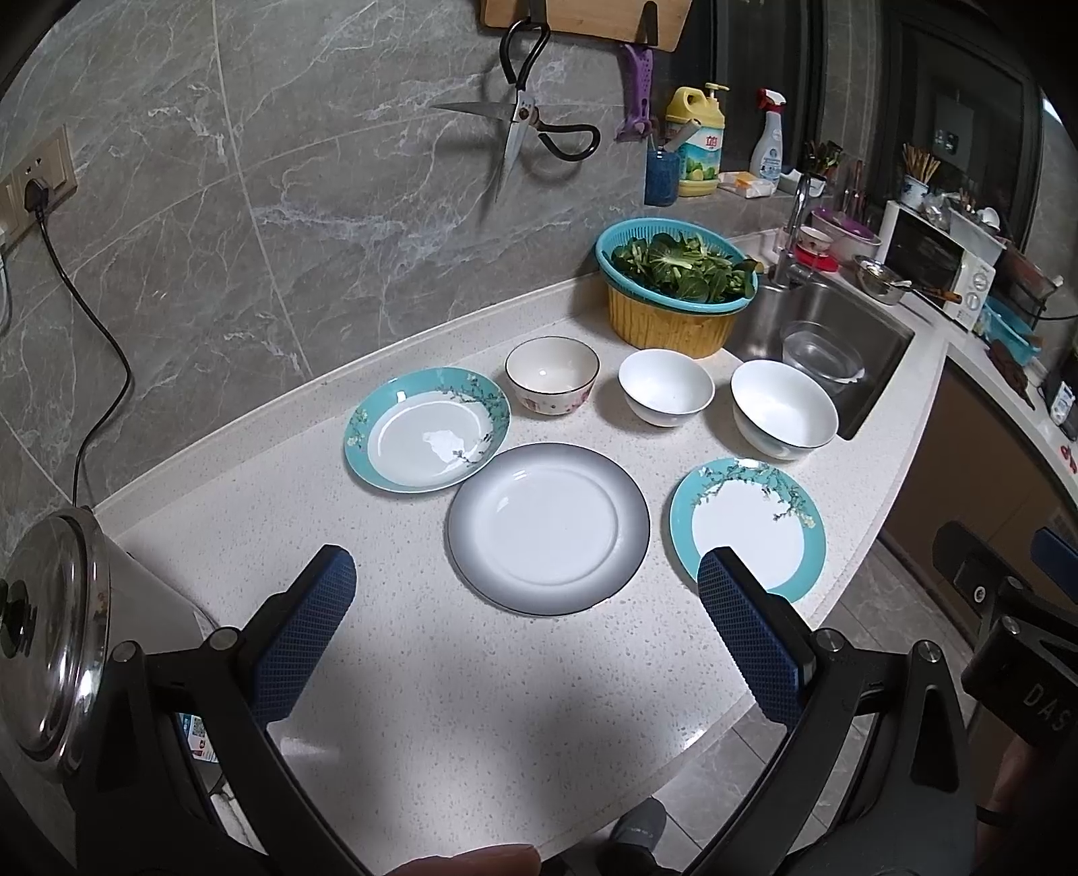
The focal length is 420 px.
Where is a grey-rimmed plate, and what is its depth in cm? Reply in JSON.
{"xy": [550, 529], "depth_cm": 43.5}
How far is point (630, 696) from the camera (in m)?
0.314
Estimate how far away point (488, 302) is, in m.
0.632
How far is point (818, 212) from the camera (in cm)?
98.8
